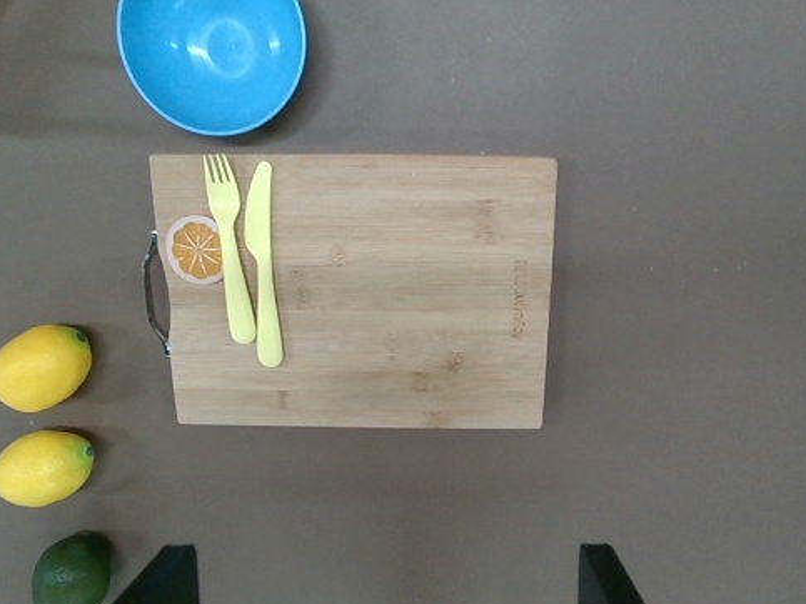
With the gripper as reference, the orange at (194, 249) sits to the left.
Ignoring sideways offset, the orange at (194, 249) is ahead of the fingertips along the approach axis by 37.6 cm.
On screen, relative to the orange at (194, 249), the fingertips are lower.
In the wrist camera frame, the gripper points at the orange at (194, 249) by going up.
